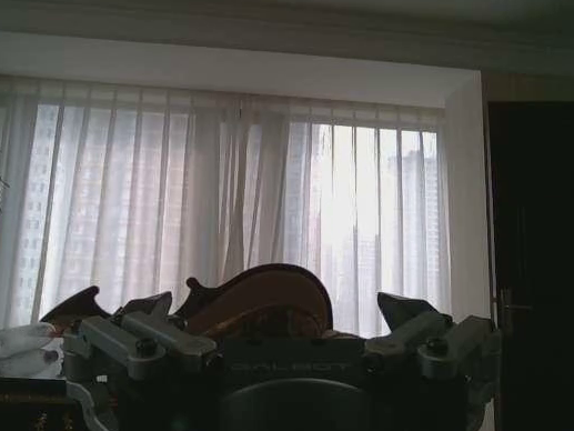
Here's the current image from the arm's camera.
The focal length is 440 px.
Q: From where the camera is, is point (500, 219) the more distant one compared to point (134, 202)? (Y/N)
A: N
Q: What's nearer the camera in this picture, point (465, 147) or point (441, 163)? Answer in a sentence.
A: Point (465, 147) is the nearer one.
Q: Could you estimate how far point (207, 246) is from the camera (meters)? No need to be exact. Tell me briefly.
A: 3.1 m or so.
